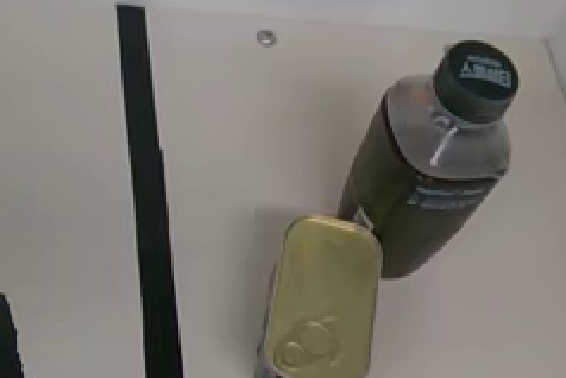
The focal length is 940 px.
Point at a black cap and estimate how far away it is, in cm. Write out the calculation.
Position in the image: (472, 79)
Edge pixels: (440, 62), (511, 102)
Size in pixels = √((511 - 440)² + (102 - 62)²) = 81 px
Physical size ≈ 3.9 cm
Depth = focal length × physical size / size in pixels = 940 × 3.9 / 81 = 45.3 cm
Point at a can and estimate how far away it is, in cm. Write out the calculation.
Position in the image: (319, 319)
Edge pixels: (269, 305), (372, 325)
Size in pixels = √((372 - 269)² + (325 - 305)²) = 105 px
Physical size ≈ 5.6 cm
Depth = focal length × physical size / size in pixels = 940 × 5.6 / 105 = 50.1 cm
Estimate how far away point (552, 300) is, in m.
0.61
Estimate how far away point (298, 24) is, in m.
0.66
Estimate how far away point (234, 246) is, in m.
0.55
